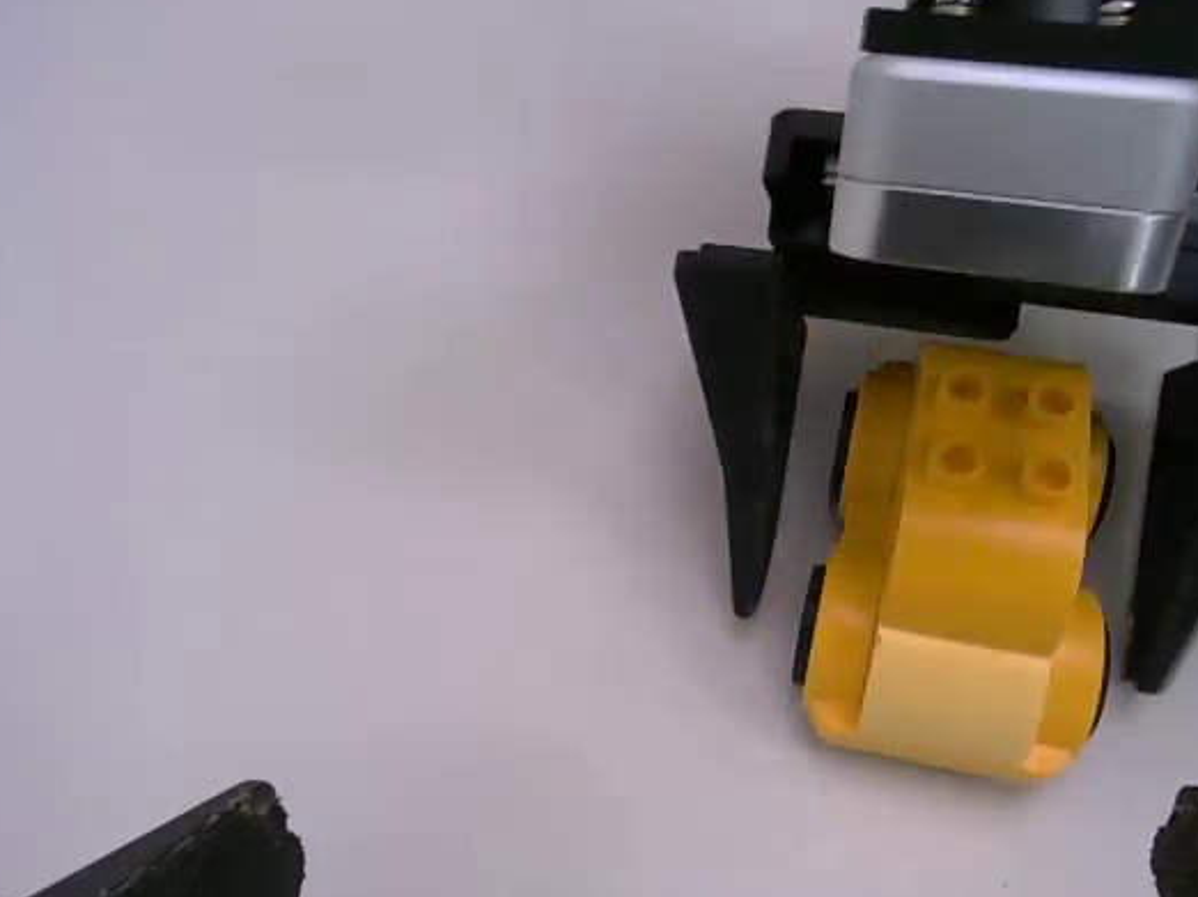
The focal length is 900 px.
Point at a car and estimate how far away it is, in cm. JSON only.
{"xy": [965, 558], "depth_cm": 16.1}
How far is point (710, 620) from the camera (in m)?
0.21
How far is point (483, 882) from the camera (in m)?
0.18
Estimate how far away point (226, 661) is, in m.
0.21
